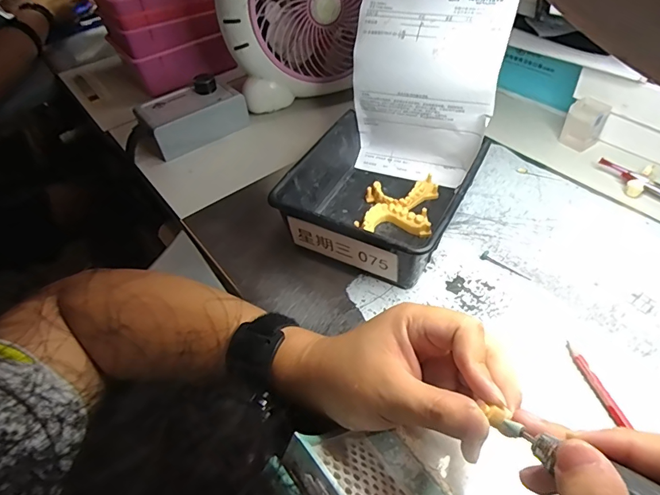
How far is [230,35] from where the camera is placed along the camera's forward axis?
1.820ft

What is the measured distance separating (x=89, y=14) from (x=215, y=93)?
49.4cm

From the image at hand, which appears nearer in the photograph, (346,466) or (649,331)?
(346,466)

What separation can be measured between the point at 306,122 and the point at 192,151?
0.18 metres

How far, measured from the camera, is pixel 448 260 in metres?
0.42

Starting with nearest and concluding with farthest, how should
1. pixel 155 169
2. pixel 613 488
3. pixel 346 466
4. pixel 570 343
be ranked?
pixel 613 488 → pixel 346 466 → pixel 570 343 → pixel 155 169

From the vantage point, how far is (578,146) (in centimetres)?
52.3

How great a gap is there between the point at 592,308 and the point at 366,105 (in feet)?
0.99

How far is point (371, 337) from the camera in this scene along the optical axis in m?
0.27

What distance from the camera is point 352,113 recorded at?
496mm

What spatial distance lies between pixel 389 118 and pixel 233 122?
0.24 metres

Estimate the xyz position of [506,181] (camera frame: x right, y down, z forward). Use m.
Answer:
(0.202, -0.075, 0.493)

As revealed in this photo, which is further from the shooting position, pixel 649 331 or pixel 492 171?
pixel 492 171

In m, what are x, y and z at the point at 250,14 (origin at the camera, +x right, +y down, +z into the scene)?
(-0.099, -0.291, 0.541)

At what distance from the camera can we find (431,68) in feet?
1.38

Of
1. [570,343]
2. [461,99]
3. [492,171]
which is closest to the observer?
[570,343]

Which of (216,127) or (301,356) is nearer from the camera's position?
(301,356)

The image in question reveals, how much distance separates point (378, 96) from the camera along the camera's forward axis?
0.47 meters

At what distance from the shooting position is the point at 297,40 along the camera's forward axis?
0.59m

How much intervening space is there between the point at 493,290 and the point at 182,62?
58.9cm

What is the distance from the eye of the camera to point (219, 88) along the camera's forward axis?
599 mm

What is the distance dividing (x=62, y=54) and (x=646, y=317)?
1041 mm

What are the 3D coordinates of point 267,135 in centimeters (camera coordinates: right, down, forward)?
(-9.1, -16.5, 63.7)
